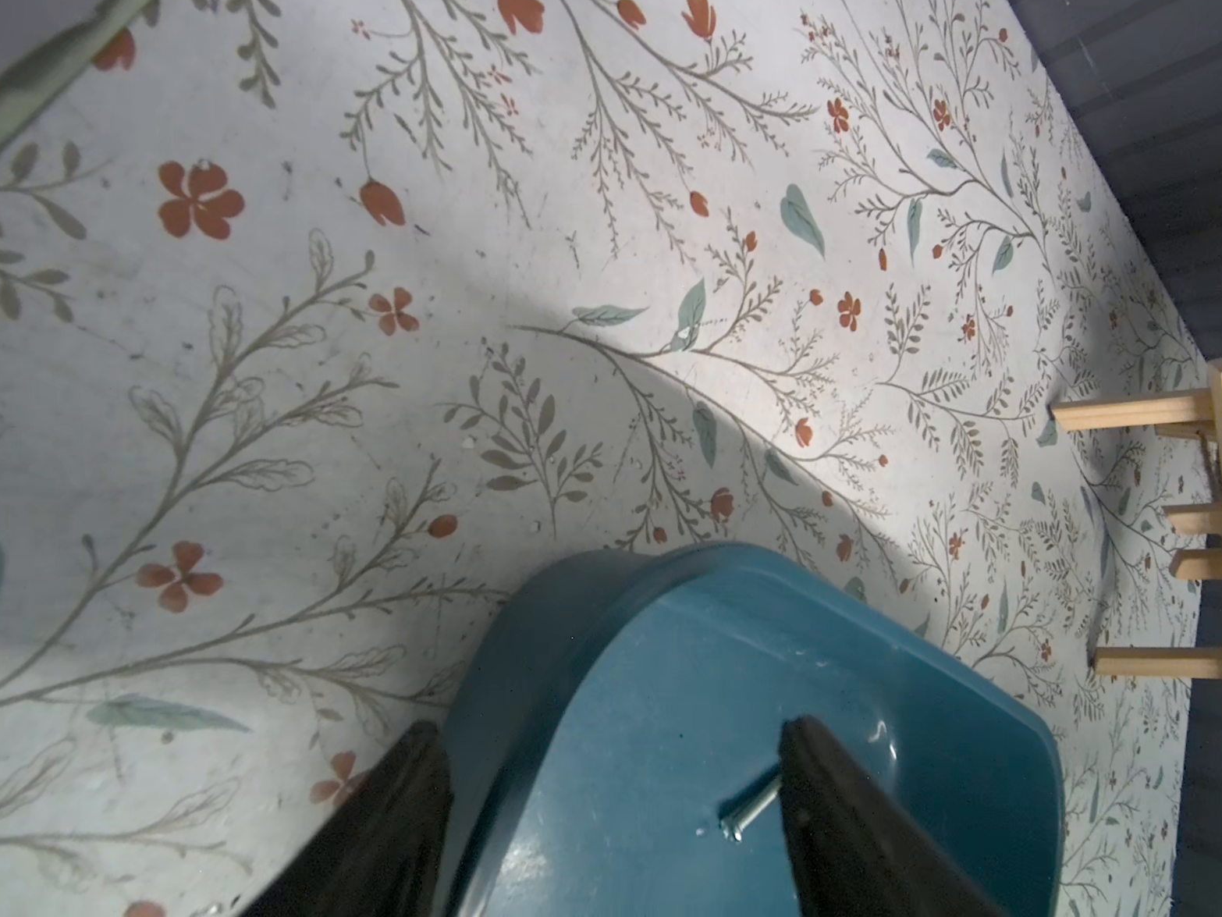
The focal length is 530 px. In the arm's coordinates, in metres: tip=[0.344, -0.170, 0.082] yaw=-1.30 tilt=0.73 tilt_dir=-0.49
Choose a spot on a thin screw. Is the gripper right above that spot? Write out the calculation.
Thin screw: pixel (747, 811)
Going straight down, the gripper lands at: (497, 653)
Gap right in the picture: about 0.092 m
Gap up in the picture: about -0.068 m
Picture right, in the arm's axes = (cos(yaw), sin(yaw)) = (cos(-1.30), sin(-1.30)) = (0.267, -0.964)
Picture up, in the arm's axes = (-sin(yaw), cos(yaw)) = (0.964, 0.267)
Move = gap right * picture right + gap up * picture up = 0.092 * (0.267, -0.964) + (-0.068) * (0.964, 0.267) = (-0.041, -0.107) m
Goal = tip + move = (0.344, -0.170) + (-0.041, -0.107) = (0.303, -0.277) m
Distance to move = sqrt((-0.041)^2 + (-0.107)^2) = 0.115 m
Lined up (within 0.02 m)? 0.115 >= 0.02, so no
